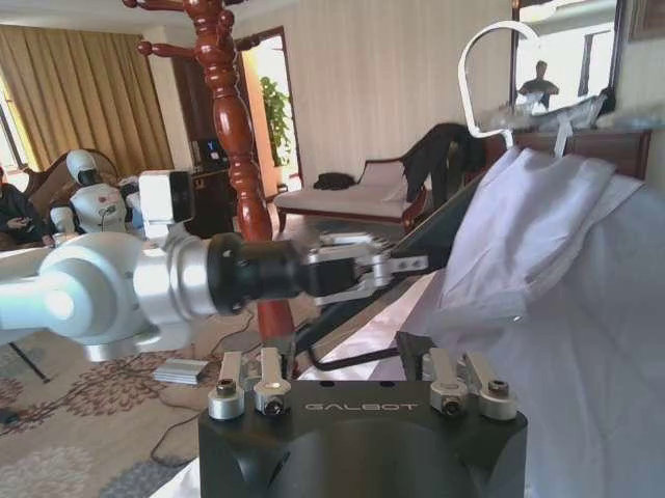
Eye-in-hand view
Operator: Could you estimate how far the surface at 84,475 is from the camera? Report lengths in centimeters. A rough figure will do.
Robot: 157 cm
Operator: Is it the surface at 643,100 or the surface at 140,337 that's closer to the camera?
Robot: the surface at 140,337
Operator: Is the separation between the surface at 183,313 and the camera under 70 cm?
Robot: yes
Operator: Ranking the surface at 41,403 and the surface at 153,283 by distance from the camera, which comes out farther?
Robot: the surface at 41,403
